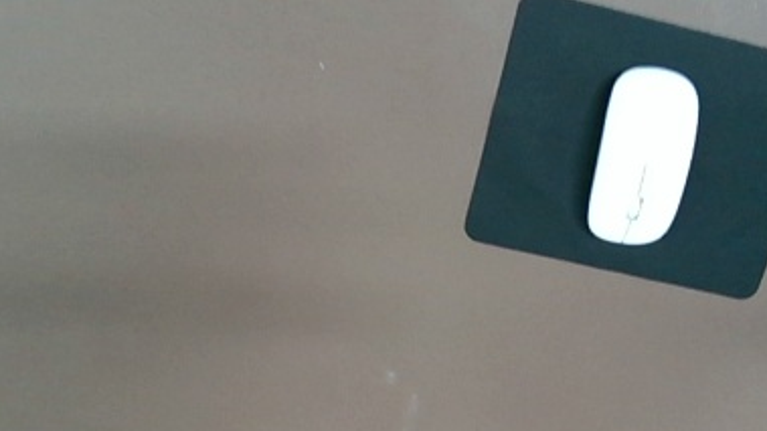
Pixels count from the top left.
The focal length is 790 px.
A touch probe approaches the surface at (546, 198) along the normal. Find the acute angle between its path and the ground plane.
90 deg
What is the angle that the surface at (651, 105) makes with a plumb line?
80 deg
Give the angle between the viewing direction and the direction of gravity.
14 deg
